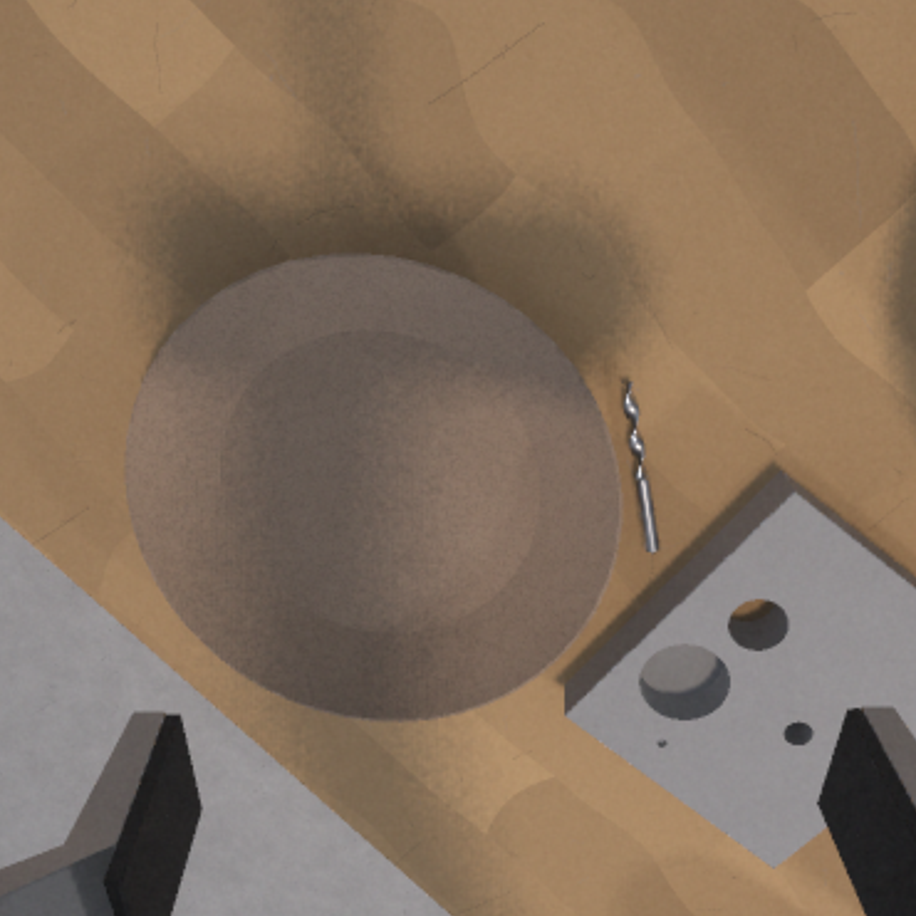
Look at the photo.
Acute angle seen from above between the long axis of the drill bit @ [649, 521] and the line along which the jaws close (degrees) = 78°
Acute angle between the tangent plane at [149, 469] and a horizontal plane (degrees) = 35°
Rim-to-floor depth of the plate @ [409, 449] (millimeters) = 20 mm
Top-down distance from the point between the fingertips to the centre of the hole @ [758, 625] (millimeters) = 123 mm
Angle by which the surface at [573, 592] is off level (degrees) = 34°
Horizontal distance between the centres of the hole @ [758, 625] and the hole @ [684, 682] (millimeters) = 40 mm
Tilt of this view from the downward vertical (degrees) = 22°
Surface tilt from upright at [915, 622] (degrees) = 90°
